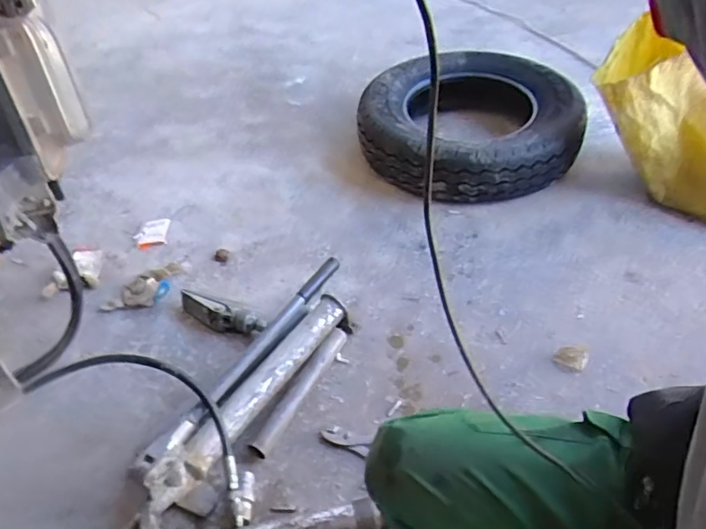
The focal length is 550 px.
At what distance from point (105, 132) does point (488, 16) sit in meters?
1.541

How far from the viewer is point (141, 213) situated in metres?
1.465

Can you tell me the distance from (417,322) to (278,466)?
405 mm

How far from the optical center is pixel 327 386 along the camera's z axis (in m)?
1.049

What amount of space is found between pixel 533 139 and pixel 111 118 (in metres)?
1.306

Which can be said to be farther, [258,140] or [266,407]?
[258,140]

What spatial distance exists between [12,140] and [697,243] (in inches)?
52.71

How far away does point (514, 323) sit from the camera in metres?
1.133

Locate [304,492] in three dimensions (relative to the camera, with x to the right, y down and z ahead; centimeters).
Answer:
(-8.0, 37.2, 90.0)

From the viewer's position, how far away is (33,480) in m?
0.909

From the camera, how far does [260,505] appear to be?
2.907ft

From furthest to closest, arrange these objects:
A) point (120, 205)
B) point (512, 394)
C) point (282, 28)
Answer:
1. point (282, 28)
2. point (120, 205)
3. point (512, 394)

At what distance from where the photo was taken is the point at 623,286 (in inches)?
46.09

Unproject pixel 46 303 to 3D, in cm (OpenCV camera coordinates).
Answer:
(-68.6, 8.7, 123.2)

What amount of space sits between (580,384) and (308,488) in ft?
1.730

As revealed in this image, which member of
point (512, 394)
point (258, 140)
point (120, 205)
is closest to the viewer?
point (512, 394)

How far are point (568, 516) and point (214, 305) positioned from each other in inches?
31.37

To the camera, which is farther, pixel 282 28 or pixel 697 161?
pixel 282 28

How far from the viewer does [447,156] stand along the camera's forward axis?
4.350ft

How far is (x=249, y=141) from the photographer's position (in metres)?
1.733

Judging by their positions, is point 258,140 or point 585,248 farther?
point 258,140

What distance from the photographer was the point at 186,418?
851 mm

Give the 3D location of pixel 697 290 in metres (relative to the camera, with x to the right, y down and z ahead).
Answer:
(0.723, 0.054, 1.157)
